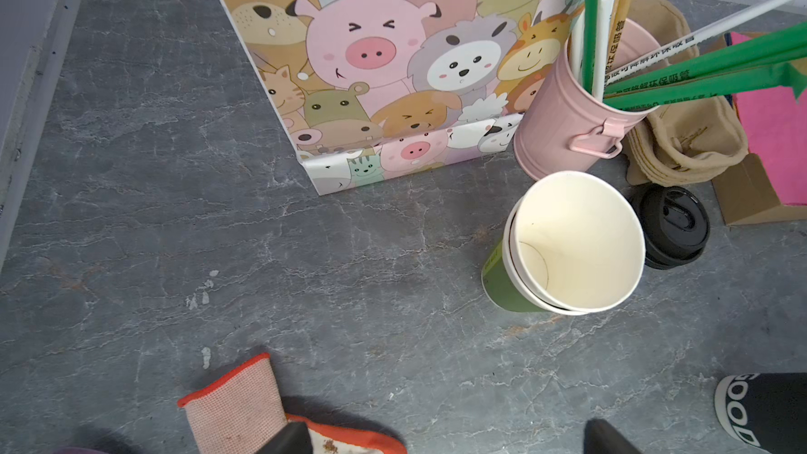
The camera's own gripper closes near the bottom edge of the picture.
How far sideways must you move the gripper to be aligned with the black lidded cup at (792, 422)? Tell me briefly.
Answer: Looks like 29.5 centimeters to the right.
Operator check: the brown pulp cup carrier at (692, 139) left or right of TCP? Tell me briefly.
Answer: Should be right.
After going 20 centimeters forward, am I still short of the white animal-print bag at (376, 69)?
Answer: no
Please say if the white animal-print bag at (376, 69) is on the left or right of the tool. Tell me briefly.
Answer: Pretty sure it's left.
what's the forward distance to the black lidded cup at (792, 422) from the fingertips along the gripper's pointing direction
Tell me briefly.
Answer: 10.9 centimeters ahead.
Teleop check — nudging the hand 40 centimeters forward, would it still be short of the brown pulp cup carrier at (692, 139)?
Answer: no
